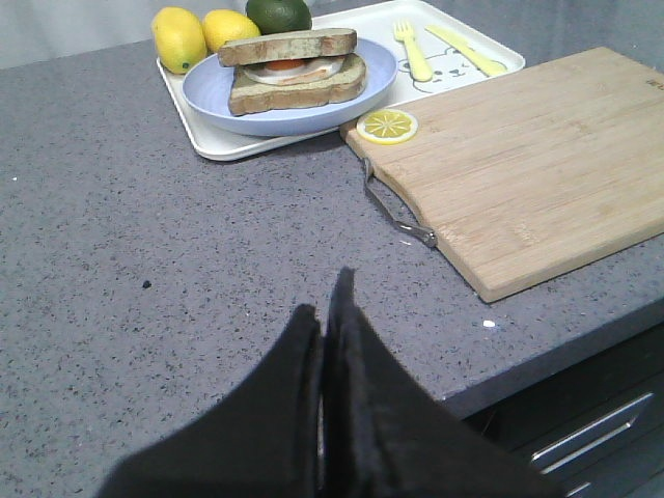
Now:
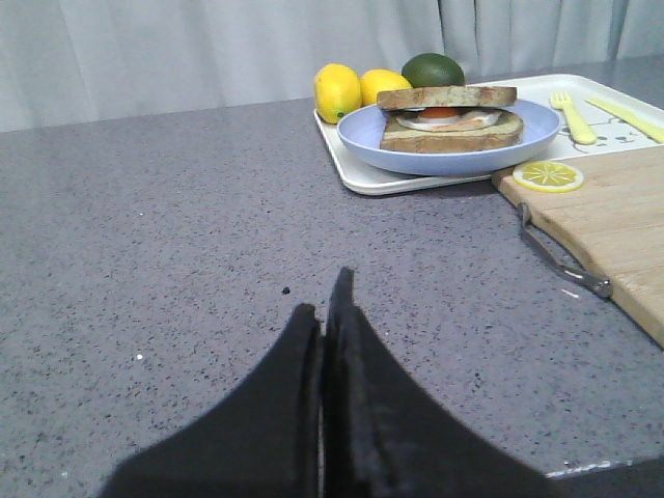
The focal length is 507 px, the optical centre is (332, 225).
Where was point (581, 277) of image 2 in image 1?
[413, 230]
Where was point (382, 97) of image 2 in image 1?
[222, 53]
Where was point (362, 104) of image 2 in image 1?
[208, 50]
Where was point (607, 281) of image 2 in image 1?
[432, 233]
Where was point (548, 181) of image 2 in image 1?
[387, 132]
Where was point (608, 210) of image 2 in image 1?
[436, 158]
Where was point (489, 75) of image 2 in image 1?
[338, 1]
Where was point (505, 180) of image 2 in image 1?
[351, 133]
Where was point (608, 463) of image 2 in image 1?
hidden
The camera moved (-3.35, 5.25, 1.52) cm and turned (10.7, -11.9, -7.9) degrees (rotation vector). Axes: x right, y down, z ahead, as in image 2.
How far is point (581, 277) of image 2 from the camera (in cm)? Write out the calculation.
Match in image 1: (413, 230)
Lens distortion: small
With the camera's turn undone = (413, 230) rotated by (-10.7, 11.9, 7.9) degrees = (521, 349)
Shift in y = 349 - 277 = 72 px
Pixels from centre = 349 - 225 = 124 px
Depth = (focal length · move down - pixels from centre · move ahead) / shift = (507 · 5.25 - 124 · 1.52) / 72 = (2661.75 - 188.48) / 72 = 2473.27 / 72 = 34.4 cm
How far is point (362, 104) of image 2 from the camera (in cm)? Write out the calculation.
Match in image 1: (208, 50)
Lens distortion: small
With the camera's turn undone = (208, 50) rotated by (-10.7, 11.9, 7.9) degrees = (336, 146)
Shift in y = 146 - 104 = 42 px
Pixels from centre = 146 - 225 = -79 px
Depth = (focal length · move down - pixels from centre · move ahead) / shift = (507 · 5.25 - (-79) · 1.52) / 42 = (2661.75 - (-120.08)) / 42 = 2781.83 / 42 = 66.2 cm
